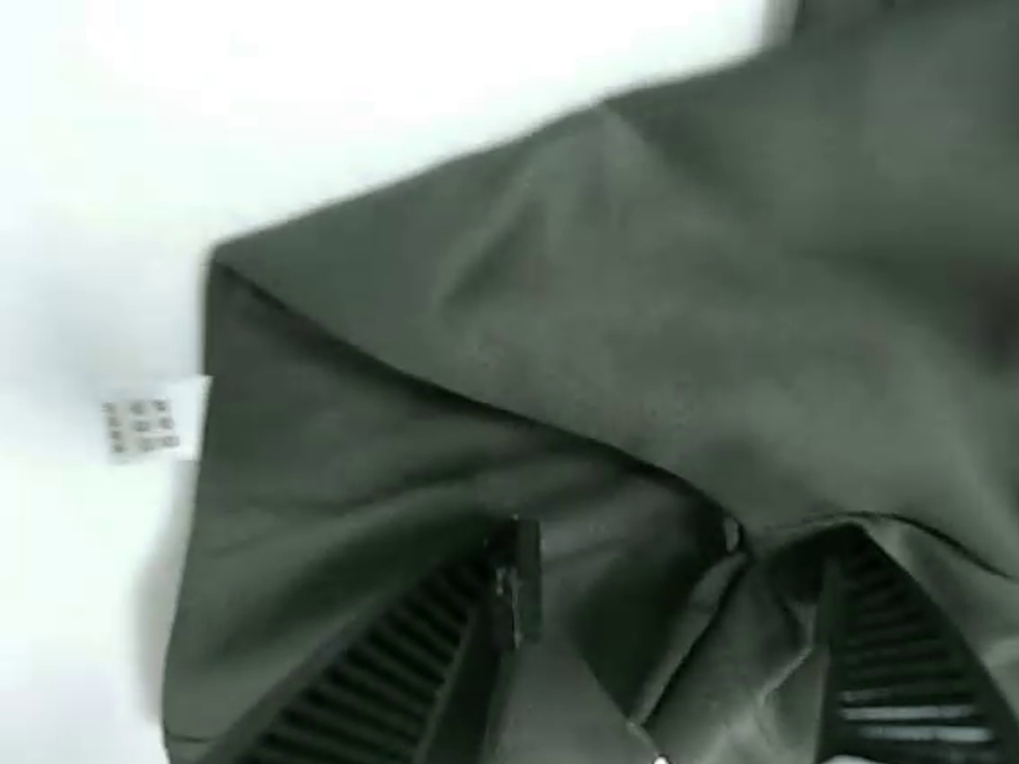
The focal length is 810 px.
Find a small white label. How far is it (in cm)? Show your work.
Position in the image: (150, 421)
Edge pixels: (105, 422), (203, 417)
Size in pixels = sqrt((203 - 105)^2 + (422 - 417)^2) = 98 px
Real size: about 1.7 cm
Distance from the camera = focal length * real size / size in pixels = 810 * 1.7 / 98 = 14.1 cm
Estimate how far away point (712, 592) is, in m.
0.140
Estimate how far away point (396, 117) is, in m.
0.116
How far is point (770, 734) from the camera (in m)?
0.153
